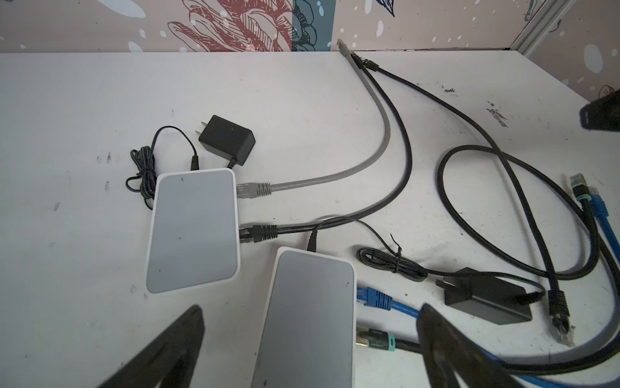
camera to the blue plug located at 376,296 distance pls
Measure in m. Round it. about 0.18m
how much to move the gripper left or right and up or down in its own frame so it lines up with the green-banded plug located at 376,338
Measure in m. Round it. right by 0.05m, down by 0.08m
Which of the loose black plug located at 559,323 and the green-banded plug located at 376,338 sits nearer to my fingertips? the green-banded plug
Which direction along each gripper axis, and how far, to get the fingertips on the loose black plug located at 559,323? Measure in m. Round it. right by 0.23m, down by 0.10m, forward by 0.06m
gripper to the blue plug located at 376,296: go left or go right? right
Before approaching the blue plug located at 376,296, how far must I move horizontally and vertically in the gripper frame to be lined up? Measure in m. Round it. right by 0.06m, down by 0.07m
